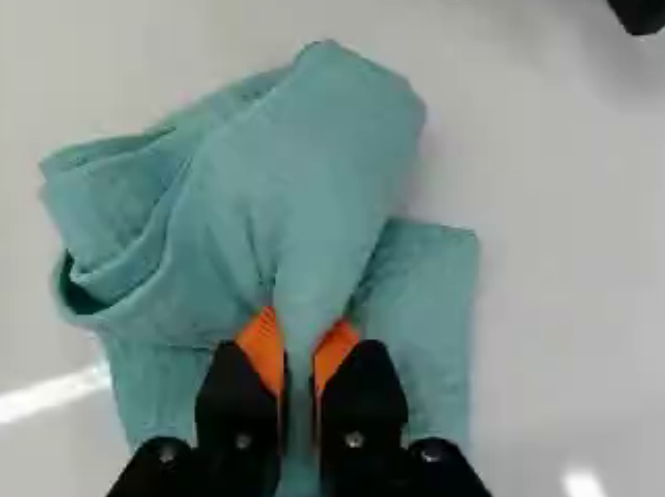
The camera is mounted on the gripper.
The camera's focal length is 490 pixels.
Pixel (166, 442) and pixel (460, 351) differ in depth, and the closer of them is pixel (166, 442).
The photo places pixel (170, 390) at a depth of 18.2 centimeters.
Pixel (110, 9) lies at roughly 26.0 centimeters from the camera.
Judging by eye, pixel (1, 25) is 25.3 centimeters from the camera.
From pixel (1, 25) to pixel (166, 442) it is 25.2 centimeters.
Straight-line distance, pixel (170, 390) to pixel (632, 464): 18.2 centimeters.
